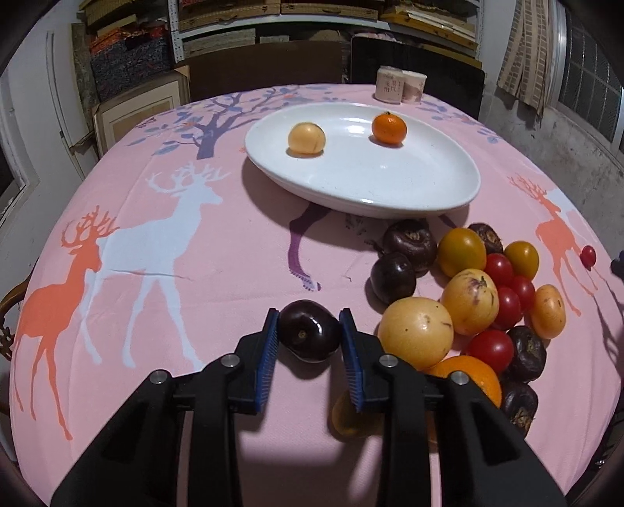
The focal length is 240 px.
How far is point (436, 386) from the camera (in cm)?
6.6
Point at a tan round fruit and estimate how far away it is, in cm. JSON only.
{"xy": [414, 330], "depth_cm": 10.4}
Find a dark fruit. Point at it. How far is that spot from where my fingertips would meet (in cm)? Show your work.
Where the fingertips would meet: pixel (307, 319), depth ≈ 13.1 cm
Dark fruit: pixel (308, 330), depth ≈ 10.4 cm
Ahead = object depth - fingertip depth = 10.4 - 13.1 = -2.7 cm
Right of the fingertips ≈ 0.0 cm
Down from the fingertips ≈ -0.2 cm
Straight-line distance = √(ahead² + right² + down²) = √((-2.7)² + 0.0² + (-0.2)²) = 2.7 cm
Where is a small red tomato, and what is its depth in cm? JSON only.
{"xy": [490, 345], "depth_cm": 9.9}
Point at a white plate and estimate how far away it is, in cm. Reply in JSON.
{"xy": [428, 175], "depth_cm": 23.2}
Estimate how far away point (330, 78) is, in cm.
105.5
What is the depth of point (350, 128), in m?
0.300
